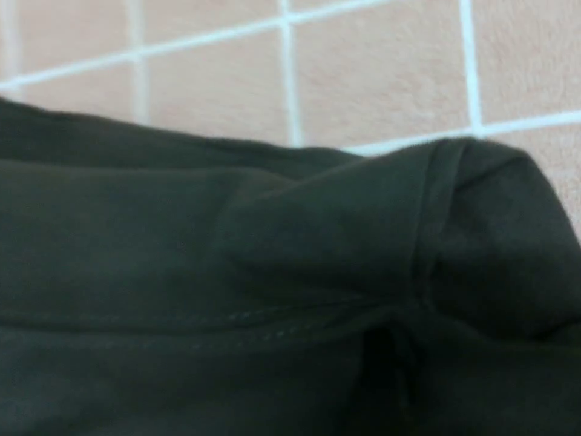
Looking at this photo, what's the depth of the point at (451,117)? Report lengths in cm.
15.9 cm
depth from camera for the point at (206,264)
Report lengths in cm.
16.3 cm
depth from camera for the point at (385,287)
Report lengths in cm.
14.5 cm
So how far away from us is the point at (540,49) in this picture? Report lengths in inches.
5.9 in
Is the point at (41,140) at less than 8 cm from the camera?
No
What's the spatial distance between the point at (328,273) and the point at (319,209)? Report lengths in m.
0.017 m
